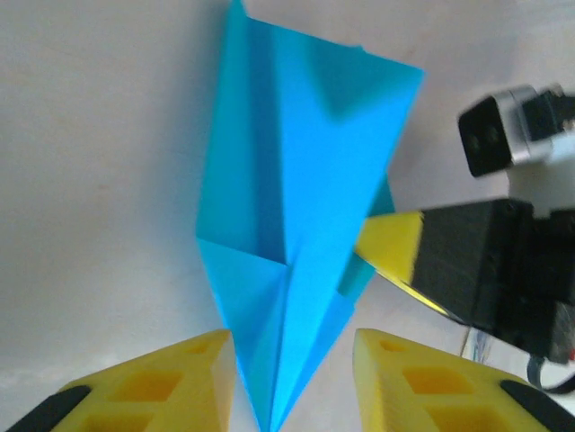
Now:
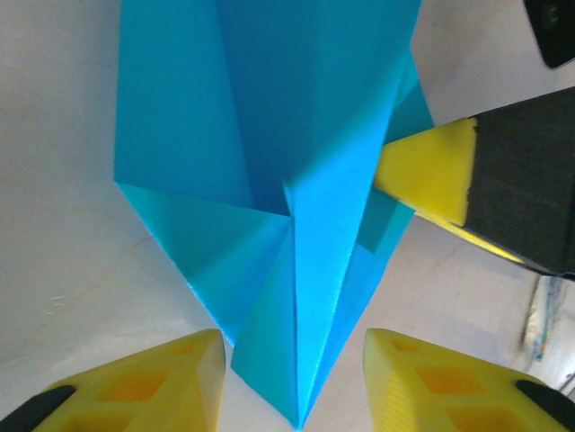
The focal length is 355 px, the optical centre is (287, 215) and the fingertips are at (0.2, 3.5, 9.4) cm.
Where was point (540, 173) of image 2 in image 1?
[461, 253]
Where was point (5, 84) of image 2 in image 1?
[122, 162]
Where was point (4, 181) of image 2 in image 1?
[105, 228]
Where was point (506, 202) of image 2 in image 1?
[438, 271]
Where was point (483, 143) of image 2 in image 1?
[427, 229]
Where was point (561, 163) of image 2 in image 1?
[475, 248]
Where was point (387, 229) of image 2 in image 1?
[357, 283]
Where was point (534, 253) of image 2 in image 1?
[454, 307]
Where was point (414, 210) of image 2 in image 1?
[376, 269]
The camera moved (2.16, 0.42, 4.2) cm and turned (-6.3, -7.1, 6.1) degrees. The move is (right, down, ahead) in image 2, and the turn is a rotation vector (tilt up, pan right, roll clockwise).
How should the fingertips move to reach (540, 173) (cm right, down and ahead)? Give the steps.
Same point in image 1: (461, 253)
Lens distortion: small
Without the rotation = (461, 253) rotated by (6.3, 7.1, -6.1) degrees = (520, 193)
Shift in x = 520 - 540 = -20 px
Pixels from centre = 520 - 287 = 233 px
Depth = (focal length * move right - pixels from centre * move ahead) / shift = (355 * 2.16 - 233 * 4.2) / (-20) = (766.8 - 978.6) / (-20) = -211.8 / (-20) = 10.6 cm
Right of the camera ≈ 7.7 cm
Down from the camera ≈ -1.3 cm
Offset = (right, down, depth) - fingertips = (7.7, -1.3, 10.6) - (0.2, 3.5, 9.4) = (7.5, -4.8, 1.2) cm
Is that point where the fingertips would close? no
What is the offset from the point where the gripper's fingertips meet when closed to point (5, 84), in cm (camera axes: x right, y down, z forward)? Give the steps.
Same point in image 1: (122, 162)
Lens distortion: small
Without the rotation = (122, 162) rotated by (6.3, 7.1, -6.1) degrees = (164, 140)
Shift in x = 164 - 5 = 159 px
Pixels from centre = 164 - 287 = -123 px
Depth = (focal length * move right - pixels from centre * move ahead) / shift = (355 * 2.16 - (-123) * 4.2) / 159 = (766.8 - (-516.6)) / 159 = 1283.4 / 159 = 8.1 cm
Right of the camera = (x - centre x) * depth / focal length = (5 - 287) * 8.1 / 355 = -6.4 cm
Down from the camera = (y - centre y) * depth / focal length = (84 - 215) * 8.1 / 355 = -3.0 cm
Offset = (right, down, depth) - fingertips = (-6.4, -3.0, 8.1) - (0.2, 3.5, 9.4) = (-6.6, -6.5, -1.3) cm
Is that point where the fingertips would close? no
